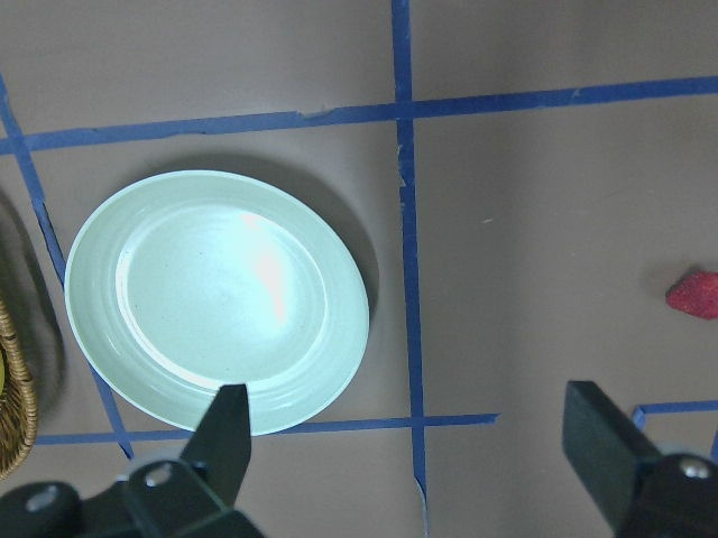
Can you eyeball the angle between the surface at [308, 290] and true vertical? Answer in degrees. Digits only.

83

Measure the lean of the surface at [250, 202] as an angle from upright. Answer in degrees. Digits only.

63

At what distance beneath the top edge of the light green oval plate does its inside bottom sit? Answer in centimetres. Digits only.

1.9

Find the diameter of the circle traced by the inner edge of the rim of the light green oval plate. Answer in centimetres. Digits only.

18.7

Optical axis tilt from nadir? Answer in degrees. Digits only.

25

